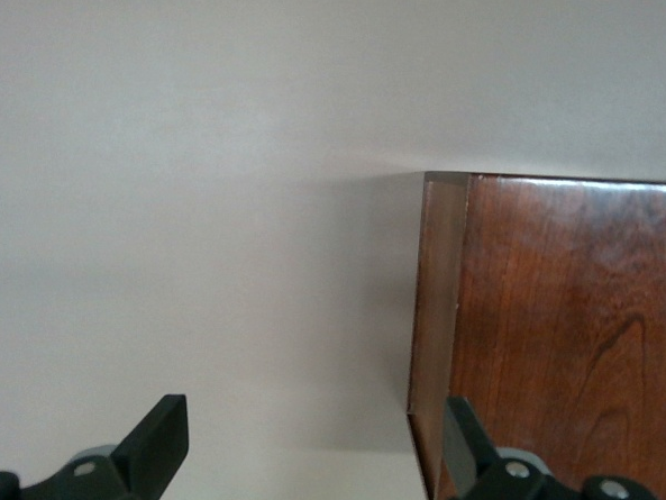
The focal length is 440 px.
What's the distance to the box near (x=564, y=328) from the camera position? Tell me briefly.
From where the picture was taken, the box near (x=564, y=328) is about 371mm away.
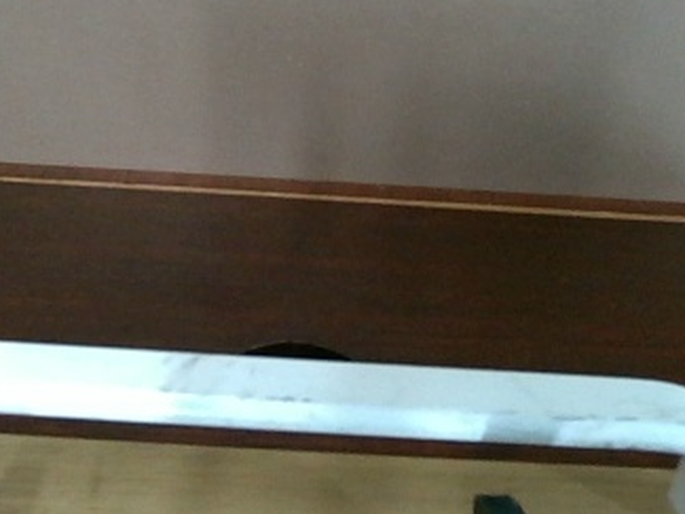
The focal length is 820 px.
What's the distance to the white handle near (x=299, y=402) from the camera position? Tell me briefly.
From where the picture was taken, the white handle near (x=299, y=402) is about 147mm away.
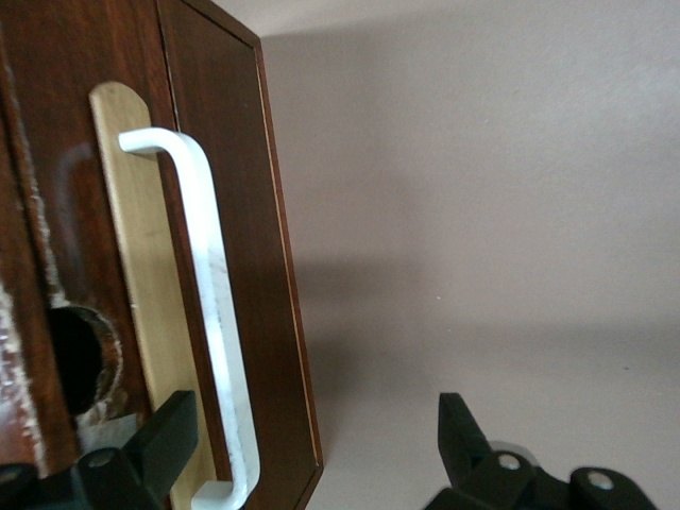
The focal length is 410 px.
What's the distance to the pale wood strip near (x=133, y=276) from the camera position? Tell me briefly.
From where the picture was taken, the pale wood strip near (x=133, y=276) is about 164mm away.
